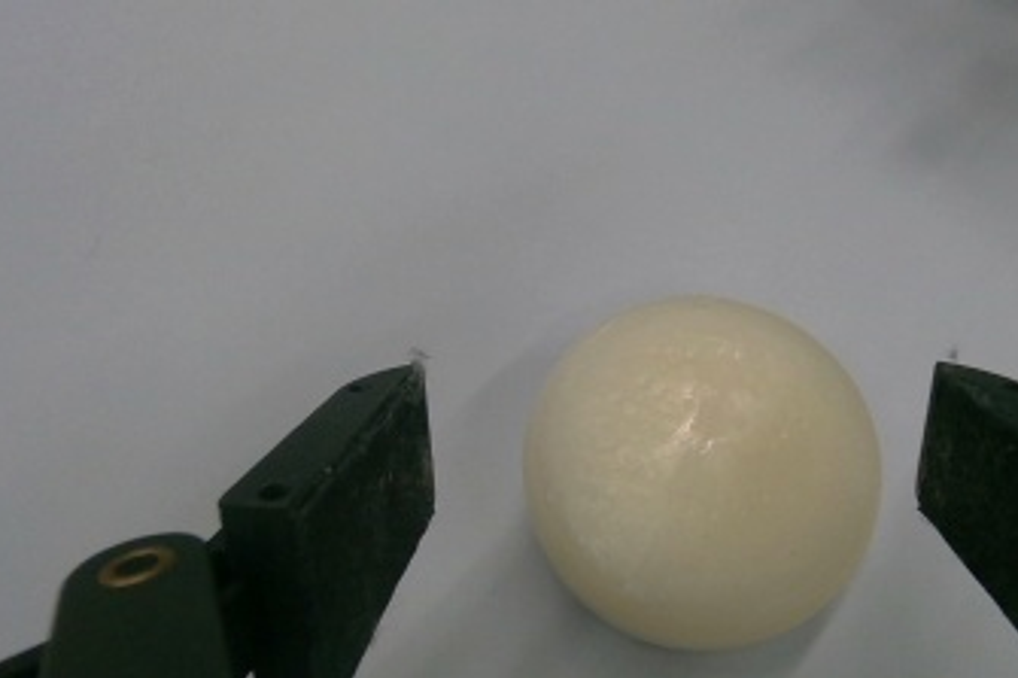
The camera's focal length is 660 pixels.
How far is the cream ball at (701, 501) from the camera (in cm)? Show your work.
Actual size ≈ 6.5 cm
Opposite edges: (701, 296), (701, 649)
Size in pixels = 649 - 296 = 353 px
Depth = focal length · actual size / size in pixels = 660 · 6.5 / 353 = 12.2 cm
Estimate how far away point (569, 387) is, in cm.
12.3
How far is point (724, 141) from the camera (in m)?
0.203
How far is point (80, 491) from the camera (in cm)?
14.5
